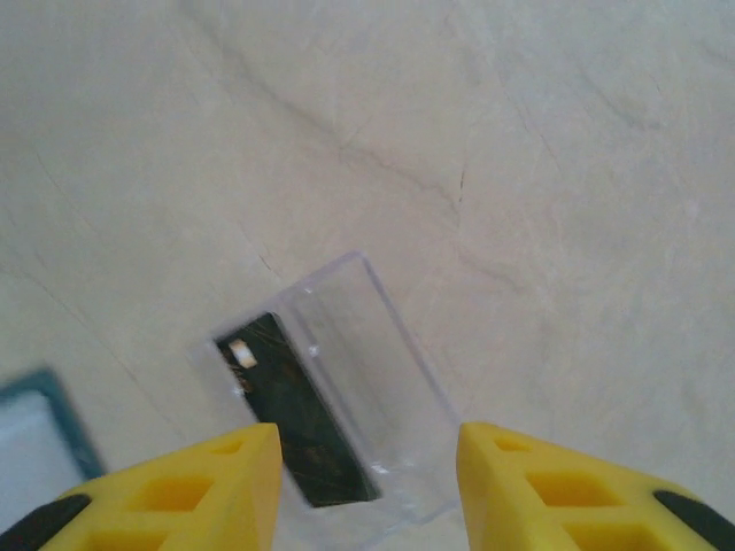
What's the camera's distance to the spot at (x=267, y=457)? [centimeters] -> Approximately 8.1 cm.
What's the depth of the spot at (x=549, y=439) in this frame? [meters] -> Somewhere near 0.245 m.
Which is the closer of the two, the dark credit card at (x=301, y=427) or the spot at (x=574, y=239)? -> The dark credit card at (x=301, y=427), I think.
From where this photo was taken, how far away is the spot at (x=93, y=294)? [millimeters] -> The depth is 206 mm.
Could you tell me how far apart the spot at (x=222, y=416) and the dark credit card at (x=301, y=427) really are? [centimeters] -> Estimated: 5.5 cm.
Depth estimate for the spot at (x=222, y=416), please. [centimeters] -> About 21.2 cm from the camera.
